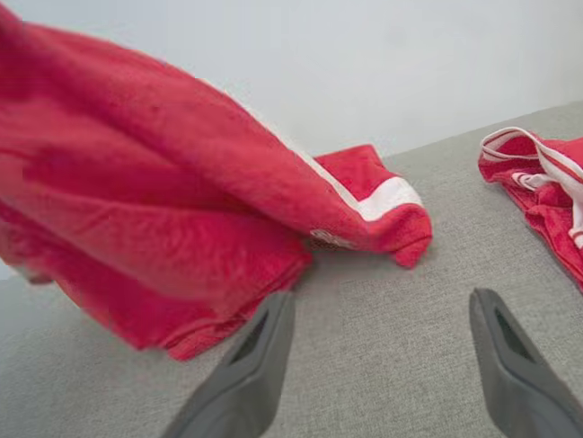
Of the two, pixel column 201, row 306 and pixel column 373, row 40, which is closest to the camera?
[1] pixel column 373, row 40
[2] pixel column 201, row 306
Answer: 2
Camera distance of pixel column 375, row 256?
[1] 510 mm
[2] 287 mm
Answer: 2
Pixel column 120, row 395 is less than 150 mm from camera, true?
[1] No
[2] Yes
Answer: 1
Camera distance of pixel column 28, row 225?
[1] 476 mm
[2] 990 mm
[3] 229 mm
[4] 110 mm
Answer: 3
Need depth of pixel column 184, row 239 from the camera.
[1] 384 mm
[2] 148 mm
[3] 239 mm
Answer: 3
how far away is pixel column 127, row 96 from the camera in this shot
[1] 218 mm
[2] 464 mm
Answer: 1
